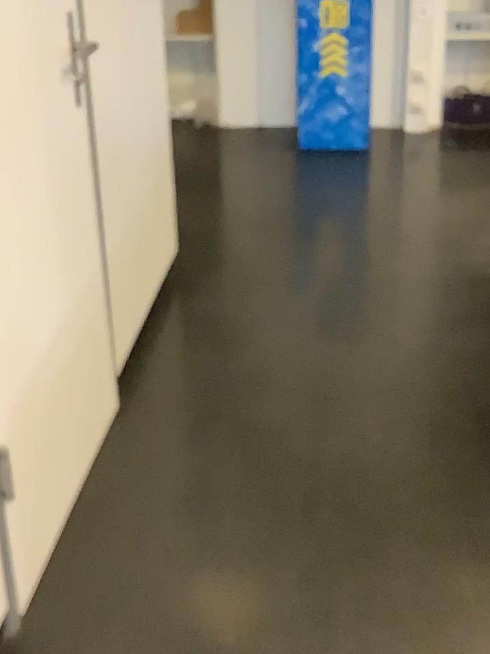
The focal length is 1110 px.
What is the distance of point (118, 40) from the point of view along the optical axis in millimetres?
3375

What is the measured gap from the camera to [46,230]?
2565 mm

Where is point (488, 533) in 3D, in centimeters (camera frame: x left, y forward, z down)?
(-58, 261, 49)

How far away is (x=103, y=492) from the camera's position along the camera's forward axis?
2.84 meters

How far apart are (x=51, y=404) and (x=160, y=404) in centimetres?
67

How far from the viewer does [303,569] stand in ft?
8.27

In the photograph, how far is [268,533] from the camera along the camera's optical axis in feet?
8.71

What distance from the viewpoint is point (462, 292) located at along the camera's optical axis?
13.1ft

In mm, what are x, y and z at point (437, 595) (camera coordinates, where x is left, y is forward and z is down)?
(-420, 2413, 586)

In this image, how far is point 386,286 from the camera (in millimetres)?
4056

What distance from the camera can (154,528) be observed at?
269cm

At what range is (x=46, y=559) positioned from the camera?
2.57 m

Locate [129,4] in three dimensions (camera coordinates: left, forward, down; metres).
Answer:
(0.36, 3.47, -1.00)
